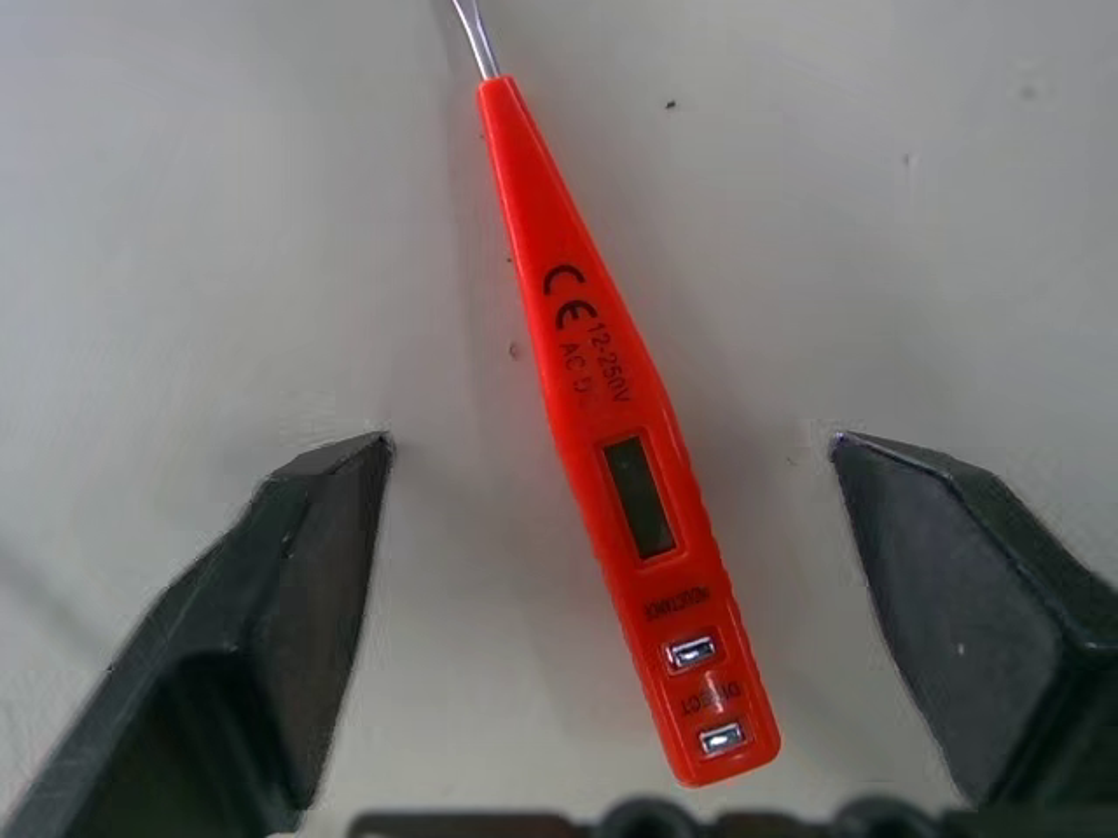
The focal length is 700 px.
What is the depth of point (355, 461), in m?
0.091
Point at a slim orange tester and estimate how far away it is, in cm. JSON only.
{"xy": [619, 454], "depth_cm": 9.2}
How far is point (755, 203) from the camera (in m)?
0.093
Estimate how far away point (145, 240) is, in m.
0.090
